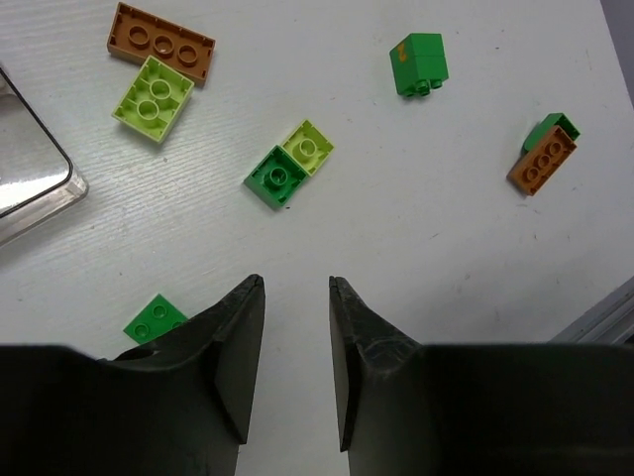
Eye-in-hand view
If y counts upward from the bottom of the image, does min(y of the orange lego at 140,35, y of the small green brick at 151,108) equal the y of the orange lego at 140,35?
no
If this photo were cropped to just its left half, would most of the small green brick at 151,108 survive the crop?
yes
Left or right: which direction should I push the small green brick at 151,108 to widen its gap from the photo's centre line?
left
